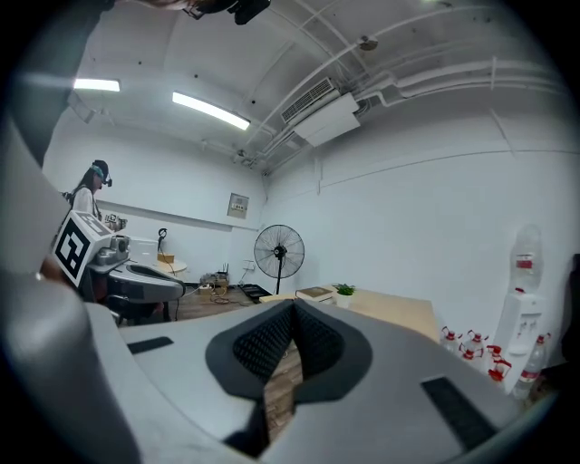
Operator: Can you tell me which is farther away, point (231, 170) or point (405, 179)?
Robot: point (231, 170)
Operator: camera to point (196, 157) distance pls
Round it.
Robot: 8 ft
Operator: What distance is point (206, 168) from the camera at? Round it.
Robot: 8 ft
Operator: Which is further into the scene, point (255, 152) or point (267, 261)?
Robot: point (255, 152)
Operator: Please tell me the depth of point (204, 295) as seen from the camera. Round it.
Robot: 7 ft
